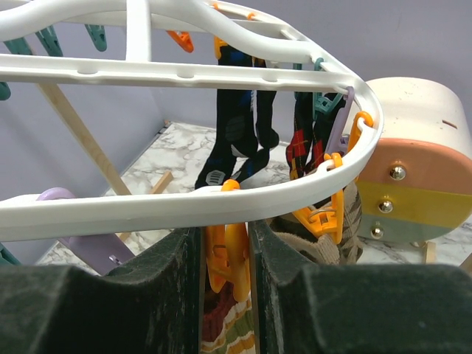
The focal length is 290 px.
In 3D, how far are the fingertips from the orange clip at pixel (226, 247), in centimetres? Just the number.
2.3

